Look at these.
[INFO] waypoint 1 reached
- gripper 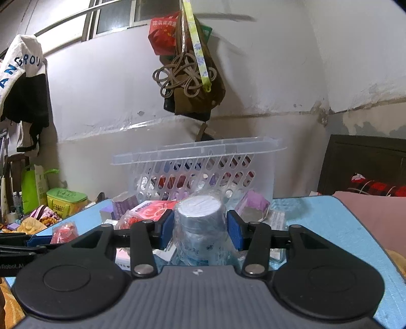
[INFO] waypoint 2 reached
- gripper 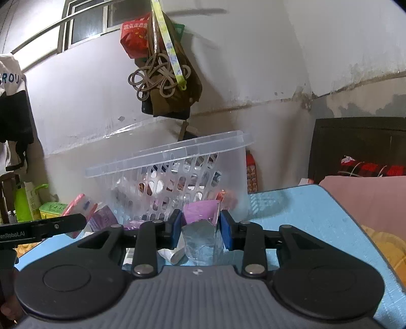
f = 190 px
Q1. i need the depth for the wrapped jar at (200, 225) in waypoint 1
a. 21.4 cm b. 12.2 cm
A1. b. 12.2 cm

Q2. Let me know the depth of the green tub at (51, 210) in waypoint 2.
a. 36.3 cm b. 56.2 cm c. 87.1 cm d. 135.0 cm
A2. c. 87.1 cm

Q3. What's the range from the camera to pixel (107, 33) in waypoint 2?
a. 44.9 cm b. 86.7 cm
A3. b. 86.7 cm

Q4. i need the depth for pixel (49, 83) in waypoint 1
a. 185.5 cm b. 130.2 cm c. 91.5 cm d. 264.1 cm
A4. c. 91.5 cm

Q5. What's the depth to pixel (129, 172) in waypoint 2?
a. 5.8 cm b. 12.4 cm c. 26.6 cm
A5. c. 26.6 cm

